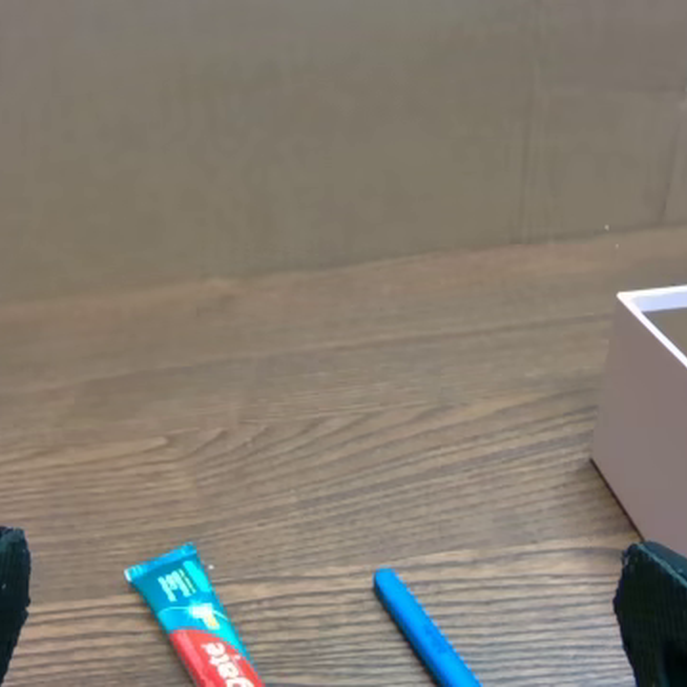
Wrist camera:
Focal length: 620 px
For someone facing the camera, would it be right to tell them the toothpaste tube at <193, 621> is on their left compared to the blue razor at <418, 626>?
No

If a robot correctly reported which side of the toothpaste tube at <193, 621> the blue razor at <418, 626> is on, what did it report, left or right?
Right

